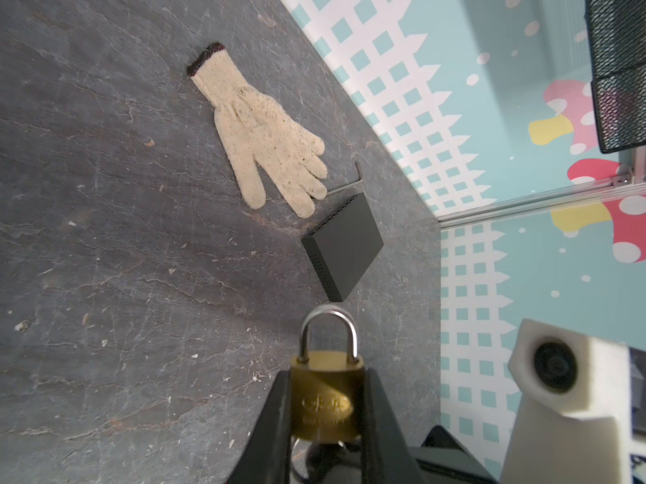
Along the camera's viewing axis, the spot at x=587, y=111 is 51.7 centimetres out.
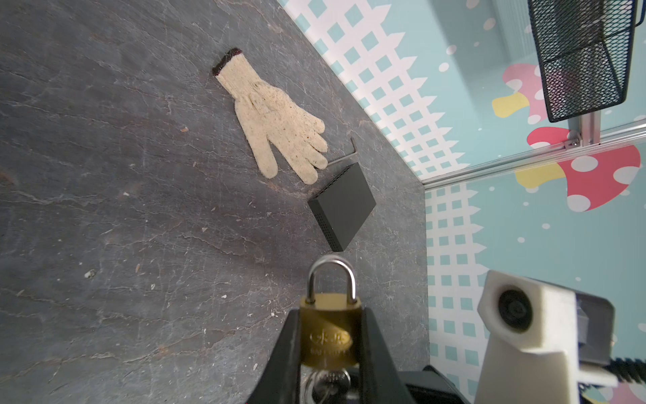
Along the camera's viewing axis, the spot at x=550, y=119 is 40.4 centimetres out.
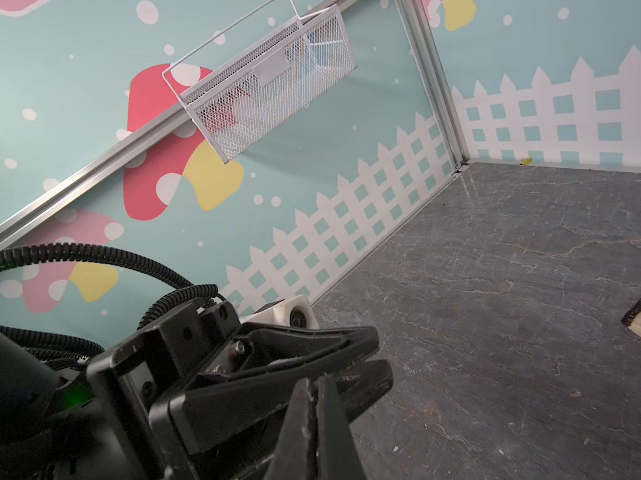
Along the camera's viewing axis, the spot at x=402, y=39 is 63.0 centimetres out.
